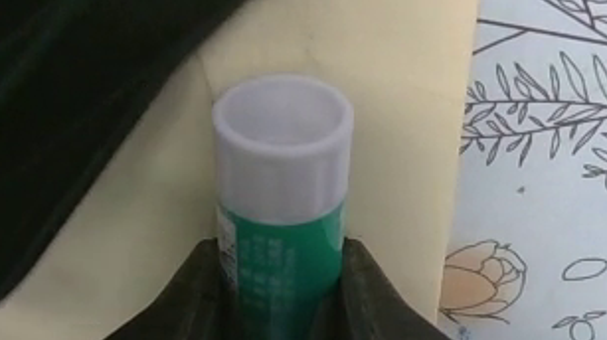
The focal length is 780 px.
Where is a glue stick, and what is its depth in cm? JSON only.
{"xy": [283, 200], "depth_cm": 10.4}
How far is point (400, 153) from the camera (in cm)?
14.4
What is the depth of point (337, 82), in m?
0.140
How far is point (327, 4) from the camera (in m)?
0.136
